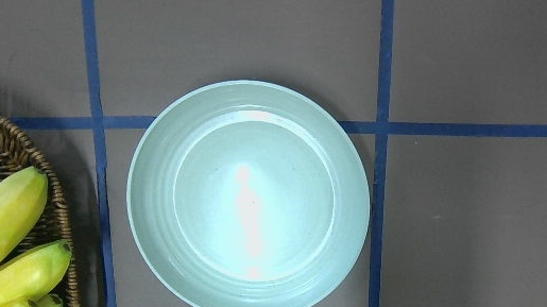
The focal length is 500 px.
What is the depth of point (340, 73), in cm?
40.2
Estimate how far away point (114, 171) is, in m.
0.425
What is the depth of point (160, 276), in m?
0.413
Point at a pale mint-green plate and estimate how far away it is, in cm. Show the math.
Position in the image: (248, 192)
Edge pixels: (160, 114), (335, 288)
Apparent size = sqrt((335 - 160)**2 + (288 - 114)**2) = 247 px
True size ~ 19.6 cm
Depth = focal length * true size / apparent size = 500 * 19.6 / 247 = 39.7 cm
